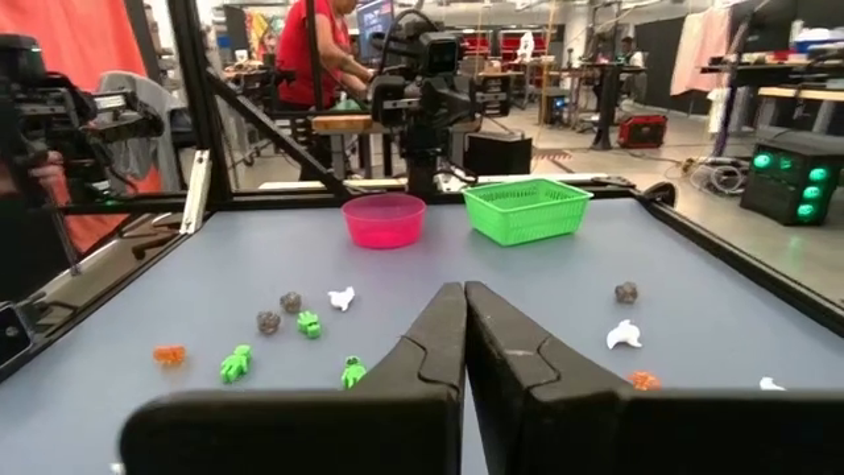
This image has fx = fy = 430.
Required end-effector translation to the white ghost at (625, 334)?
right by 0.169 m; down by 0.152 m; forward by 0.220 m
